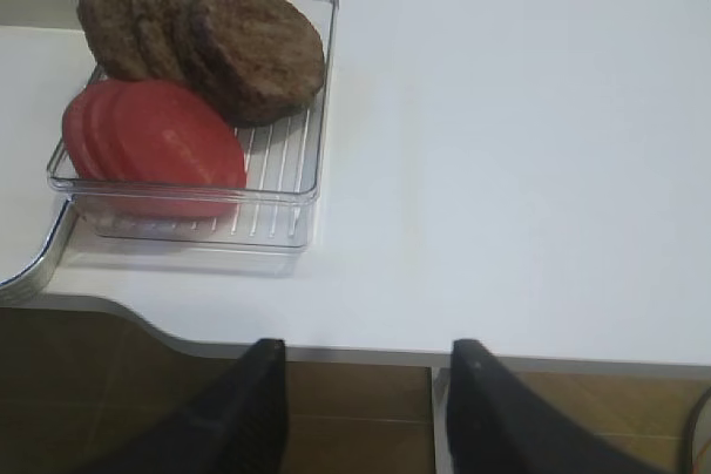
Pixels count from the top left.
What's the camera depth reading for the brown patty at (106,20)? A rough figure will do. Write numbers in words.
thirteen inches
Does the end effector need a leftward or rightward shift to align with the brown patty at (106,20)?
left
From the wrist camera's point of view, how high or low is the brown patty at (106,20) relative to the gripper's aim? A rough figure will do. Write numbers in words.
up: three inches
